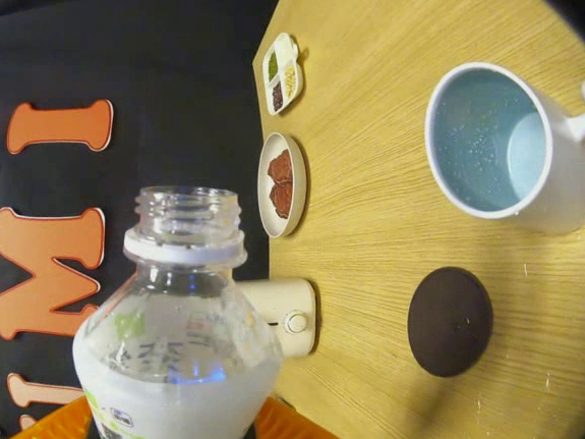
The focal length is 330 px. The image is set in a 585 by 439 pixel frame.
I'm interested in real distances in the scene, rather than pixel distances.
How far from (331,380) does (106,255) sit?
0.537 meters

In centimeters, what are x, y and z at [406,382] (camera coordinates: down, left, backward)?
(14.6, -11.0, -24.0)

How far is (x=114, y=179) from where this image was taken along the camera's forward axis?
653 millimetres

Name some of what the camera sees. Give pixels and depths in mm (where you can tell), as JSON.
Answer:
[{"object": "white cup", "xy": [502, 145]}, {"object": "wooden table", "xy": [386, 2]}, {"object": "dark round coaster", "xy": [451, 321], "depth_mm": 219}, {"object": "knob", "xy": [291, 320], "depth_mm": 386}, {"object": "clear plastic bottle", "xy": [176, 348]}]

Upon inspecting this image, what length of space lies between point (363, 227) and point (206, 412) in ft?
1.023

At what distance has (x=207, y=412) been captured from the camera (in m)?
0.067

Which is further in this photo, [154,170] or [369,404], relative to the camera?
[154,170]

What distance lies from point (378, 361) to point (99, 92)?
857mm

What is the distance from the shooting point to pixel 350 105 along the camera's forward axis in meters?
0.395

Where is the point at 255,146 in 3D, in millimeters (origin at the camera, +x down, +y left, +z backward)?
(-195, 77, -762)

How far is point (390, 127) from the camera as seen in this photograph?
1.062 ft

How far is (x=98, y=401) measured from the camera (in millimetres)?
64

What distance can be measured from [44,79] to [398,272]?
0.952 metres

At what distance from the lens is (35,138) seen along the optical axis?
61.2 cm

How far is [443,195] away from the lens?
0.253m

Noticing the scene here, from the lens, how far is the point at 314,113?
1.640 feet

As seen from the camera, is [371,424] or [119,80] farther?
[119,80]
